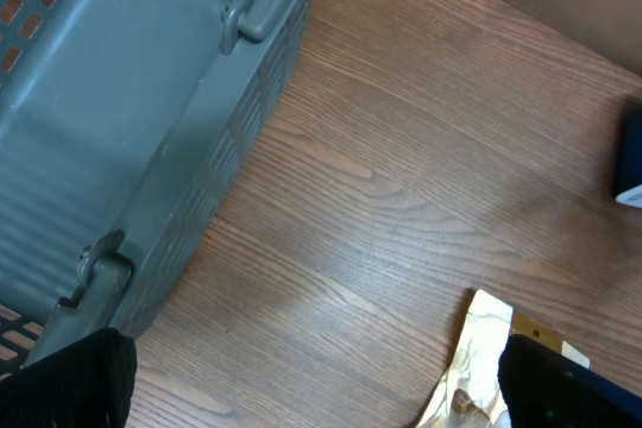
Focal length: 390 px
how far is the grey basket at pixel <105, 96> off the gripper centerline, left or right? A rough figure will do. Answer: I'd say 0.22 m left.
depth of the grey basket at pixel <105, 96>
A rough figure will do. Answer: Roughly 0.40 m.
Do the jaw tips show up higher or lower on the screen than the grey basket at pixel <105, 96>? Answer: The jaw tips are lower in the image.
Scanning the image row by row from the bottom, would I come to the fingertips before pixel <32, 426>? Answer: No.
